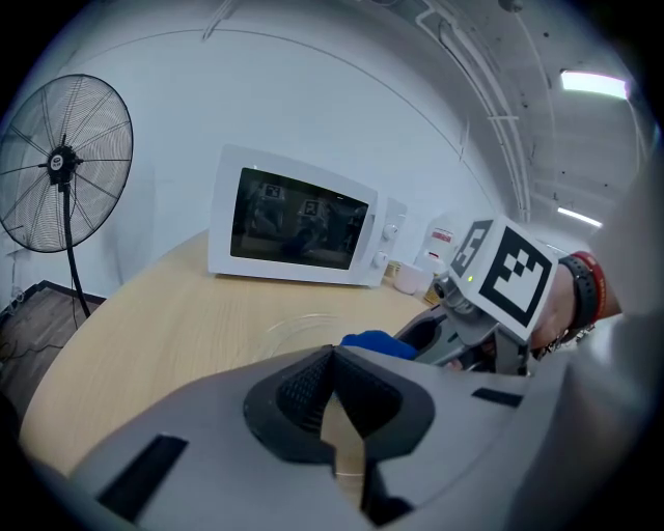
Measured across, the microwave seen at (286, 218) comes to 24 cm.
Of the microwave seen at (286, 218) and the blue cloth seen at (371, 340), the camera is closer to the blue cloth.
